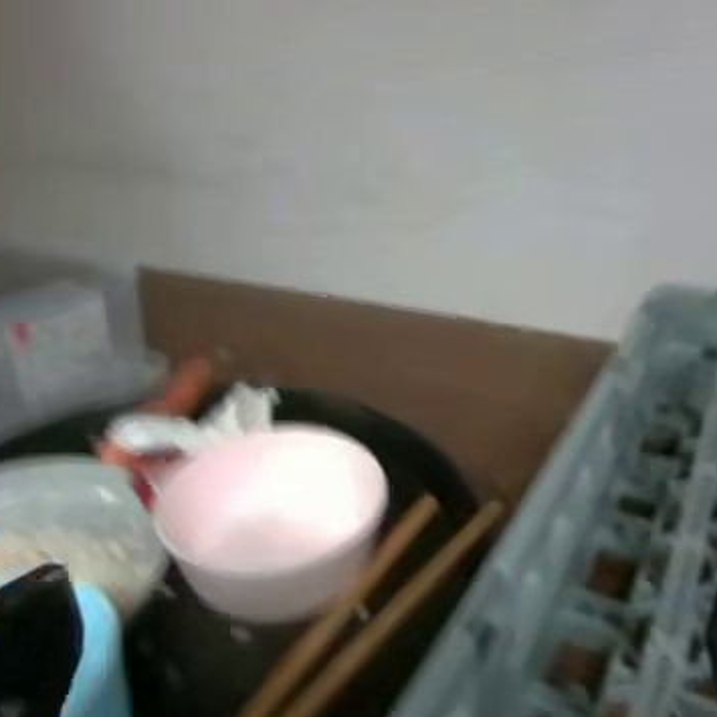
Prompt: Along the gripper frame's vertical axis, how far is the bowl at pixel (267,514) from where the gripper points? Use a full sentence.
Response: The gripper's vertical error to the bowl at pixel (267,514), expressed in its own frame, is 17.5cm down.

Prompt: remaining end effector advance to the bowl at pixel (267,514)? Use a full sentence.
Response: Measured along the approach axis, the fingertips are short of the bowl at pixel (267,514) by 24.7cm.

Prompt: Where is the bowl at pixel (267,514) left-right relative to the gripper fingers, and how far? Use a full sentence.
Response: The TCP must translate sideways to align with the bowl at pixel (267,514), by 7.3cm to the left.

